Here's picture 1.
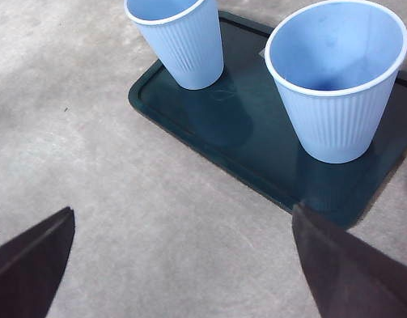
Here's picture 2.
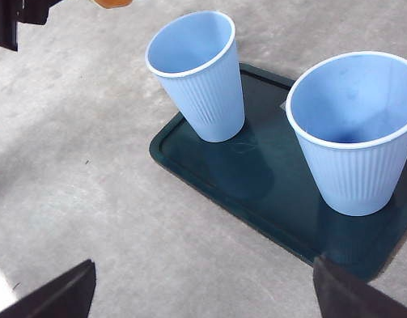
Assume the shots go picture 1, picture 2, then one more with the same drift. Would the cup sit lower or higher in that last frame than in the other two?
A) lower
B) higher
A)
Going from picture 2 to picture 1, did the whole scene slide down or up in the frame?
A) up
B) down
A)
